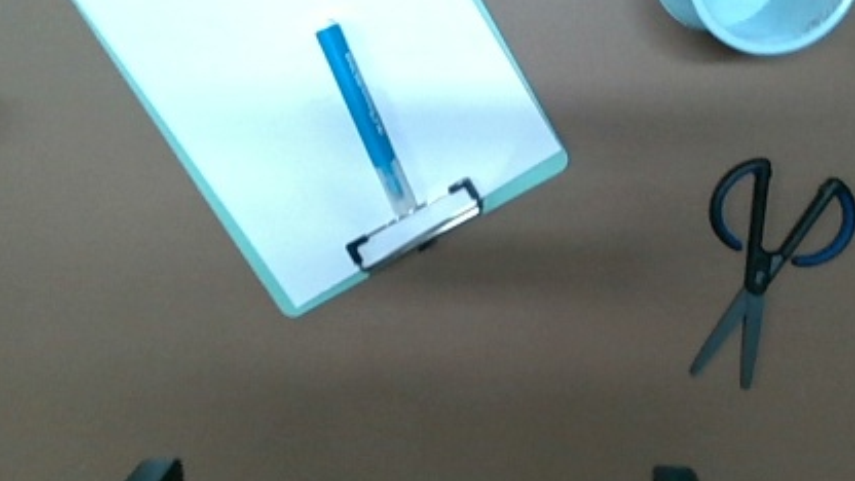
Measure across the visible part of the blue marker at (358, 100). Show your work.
Real size ~ 12.8 cm
Opposite edges: (327, 28), (408, 213)
Size in pixels = sqrt((408 - 327)**2 + (213 - 28)**2) = 202 px
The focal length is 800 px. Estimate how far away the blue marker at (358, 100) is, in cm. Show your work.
Distance from the camera = focal length * real size / size in pixels = 800 * 12.8 / 202 = 50.7 cm
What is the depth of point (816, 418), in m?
0.566
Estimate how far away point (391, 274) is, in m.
0.541
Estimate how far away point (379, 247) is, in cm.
52.9
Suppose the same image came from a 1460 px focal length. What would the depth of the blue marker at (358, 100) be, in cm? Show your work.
Distance from the camera = focal length * real size / size in pixels = 1460 * 12.8 / 202 = 92.5 cm
